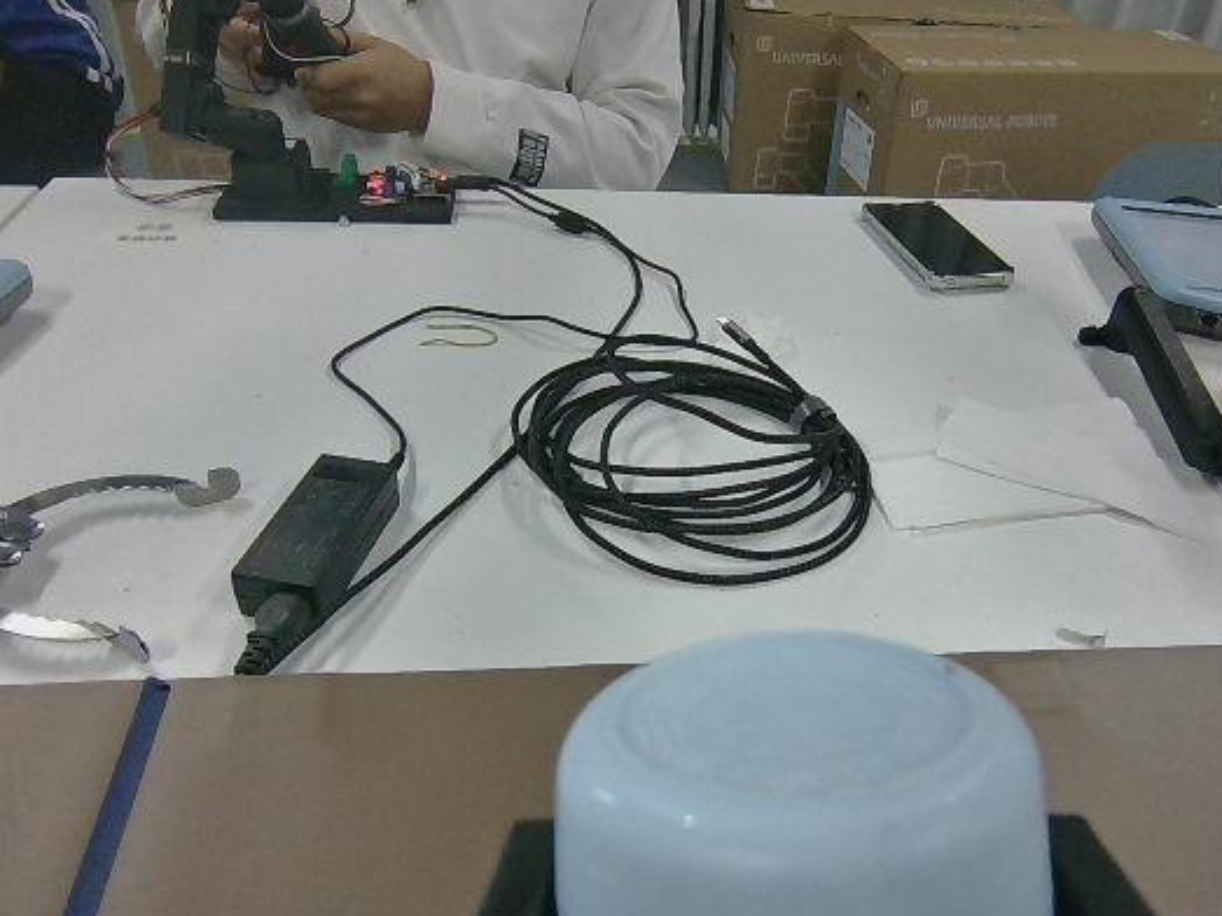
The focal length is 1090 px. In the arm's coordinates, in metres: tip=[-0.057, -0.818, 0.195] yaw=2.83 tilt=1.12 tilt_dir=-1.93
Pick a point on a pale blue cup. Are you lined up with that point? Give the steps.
Pale blue cup: pixel (804, 816)
Going straight down, the gripper lands at: (795, 870)
Gap right in the picture ≈ -0.005 m
Gap up in the picture ≈ -0.026 m (as if seen from straight overhead; perspective puts the point's pixel above the landing spot)
Picture right, in the arm's axes = (cos(yaw), sin(yaw)) = (cos(2.83), sin(2.83)) = (-0.952, 0.307)
Picture up, in the arm's axes = (-sin(yaw), cos(yaw)) = (-0.307, -0.952)
Move = gap right · picture right + gap up · picture up = -0.005 · (-0.952, 0.307) + (-0.026) · (-0.307, -0.952) = (0.013, 0.023) m
New position = tip + move = (-0.057, -0.818) + (0.013, 0.023) = (-0.044, -0.795) m
Length of the move = √(0.013² + 0.023²) = 0.026 m
Lined up (within 0.02 m)? 0.026 ≥ 0.02, so no
